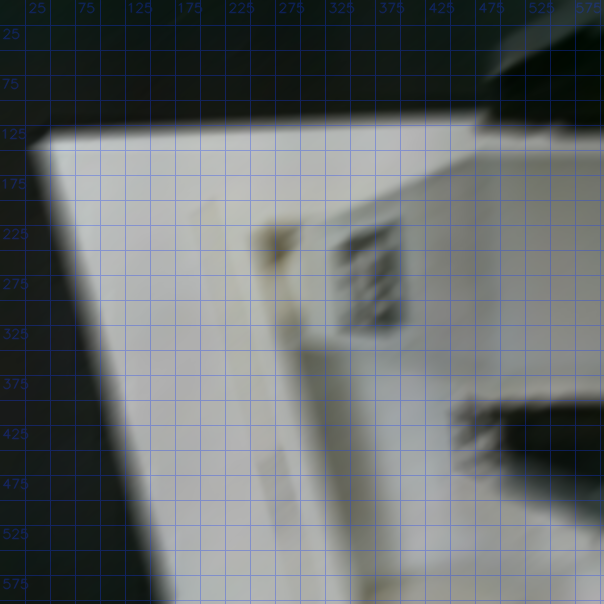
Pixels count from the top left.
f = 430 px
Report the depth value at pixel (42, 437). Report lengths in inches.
5.3 inches.
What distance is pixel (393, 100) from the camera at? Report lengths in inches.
Looks like 5.9 inches.
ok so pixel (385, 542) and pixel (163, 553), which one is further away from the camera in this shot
The farther one is pixel (385, 542).
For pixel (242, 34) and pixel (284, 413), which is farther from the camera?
I'd go with pixel (242, 34).
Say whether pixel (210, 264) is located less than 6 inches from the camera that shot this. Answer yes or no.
yes
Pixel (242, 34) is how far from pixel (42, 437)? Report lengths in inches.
About 5.4 inches apart.
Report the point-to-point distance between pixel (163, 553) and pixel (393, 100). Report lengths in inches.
Just about 5.7 inches.
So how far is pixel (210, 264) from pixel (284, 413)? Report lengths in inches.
About 1.6 inches, straight-line.
